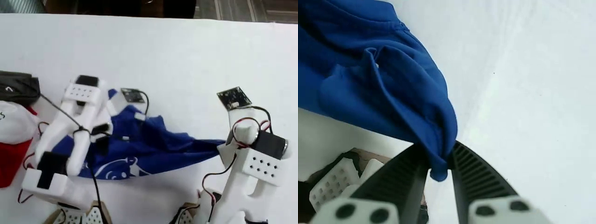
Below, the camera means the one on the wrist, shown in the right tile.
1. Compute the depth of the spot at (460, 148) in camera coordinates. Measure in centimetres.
12.5 cm or so.
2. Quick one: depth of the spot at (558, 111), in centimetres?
22.5 cm.
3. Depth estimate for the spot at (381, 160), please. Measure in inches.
Close to 8.8 in.
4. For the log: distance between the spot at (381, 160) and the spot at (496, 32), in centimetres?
Looks like 17.3 cm.
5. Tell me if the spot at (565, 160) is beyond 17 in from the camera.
No
